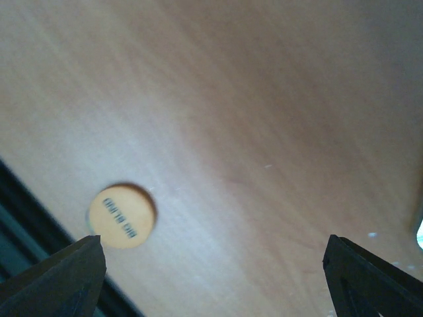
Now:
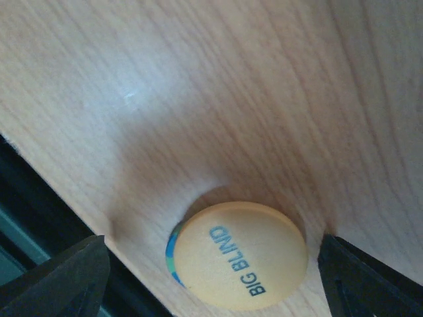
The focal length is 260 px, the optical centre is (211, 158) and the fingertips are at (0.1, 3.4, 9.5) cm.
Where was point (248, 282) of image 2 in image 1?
[126, 229]
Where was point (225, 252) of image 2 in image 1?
[112, 212]
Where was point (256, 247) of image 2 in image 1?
[128, 209]
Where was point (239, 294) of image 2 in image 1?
[122, 237]
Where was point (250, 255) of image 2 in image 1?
[125, 213]
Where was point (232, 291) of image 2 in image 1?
[119, 236]
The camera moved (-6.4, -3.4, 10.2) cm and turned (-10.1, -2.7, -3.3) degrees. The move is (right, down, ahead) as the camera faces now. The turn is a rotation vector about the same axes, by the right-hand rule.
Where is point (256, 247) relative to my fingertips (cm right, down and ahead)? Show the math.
Same point in image 1: (128, 209)
Lens distortion: small
With the camera's turn undone = (128, 209) rotated by (10.1, 2.7, 3.3) degrees = (141, 158)
Disparity in x = 141 − 256 = -115 px
Pixels from centre = 141 − 211 = -70 px
Depth = (focal length × move right − pixels from centre × move ahead) ÷ disparity = (260 × (-6.4) − (-70) × 10.2) ÷ (-115) = (-1664 − (-714)) ÷ (-115) = -950 ÷ (-115) = 8.3 cm
Right of the camera = (x − centre x) × depth ÷ focal length = (256 − 211) × 8.3 ÷ 260 = 1.4 cm
Down from the camera = (y − centre y) × depth ÷ focal length = (247 − 158) × 8.3 ÷ 260 = 2.8 cm
From the fingertips = (right, down, depth) − fingertips = (1.4, 2.8, 8.3) − (0.1, 3.4, 9.5) = (1.3, -0.6, -1.2) cm
Between the fingers? maybe
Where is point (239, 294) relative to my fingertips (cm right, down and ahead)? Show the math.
Same point in image 1: (122, 237)
Lens distortion: small
With the camera's turn undone = (122, 237) rotated by (10.1, 2.7, 3.3) degrees = (135, 184)
Disparity in y = 184 − 294 = -110 px
Pixels from centre = 184 − 158 = 26 px
Depth = (focal length × move down − pixels from centre × move ahead) ÷ disparity = (260 × (-3.4) − 26 × 10.2) ÷ (-110) = (-884 − 265.2) ÷ (-110) = -1149.2 ÷ (-110) = 10.4 cm
Right of the camera = (x − centre x) × depth ÷ focal length = (239 − 211) × 10.4 ÷ 260 = 1.1 cm
Down from the camera = (y − centre y) × depth ÷ focal length = (294 − 158) × 10.4 ÷ 260 = 5.4 cm
From the fingertips = (right, down, depth) − fingertips = (1.1, 5.4, 10.4) − (0.1, 3.4, 9.5) = (1.0, 2.0, 0.9) cm
Between the fingers? no
